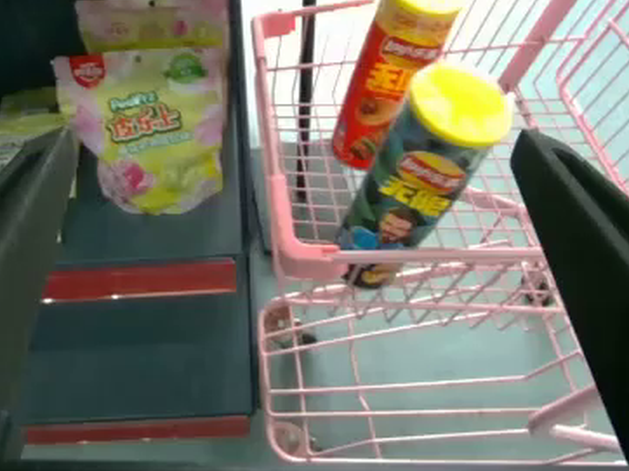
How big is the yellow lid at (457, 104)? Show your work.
Actual size: about 6.6 cm
Edges: (413, 82), (507, 129)
Size in pixels = sqrt((507 - 413)^2 + (129 - 82)^2) = 105 px
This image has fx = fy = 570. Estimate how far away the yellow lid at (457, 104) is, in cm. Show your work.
Depth = focal length * actual size / size in pixels = 570 * 6.6 / 105 = 35.8 cm
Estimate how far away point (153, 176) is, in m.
0.64
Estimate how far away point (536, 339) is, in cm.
109.2
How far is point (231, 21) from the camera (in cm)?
67.0
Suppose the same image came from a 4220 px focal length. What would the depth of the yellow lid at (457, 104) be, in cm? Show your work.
Depth = focal length * actual size / size in pixels = 4220 * 6.6 / 105 = 265.3 cm
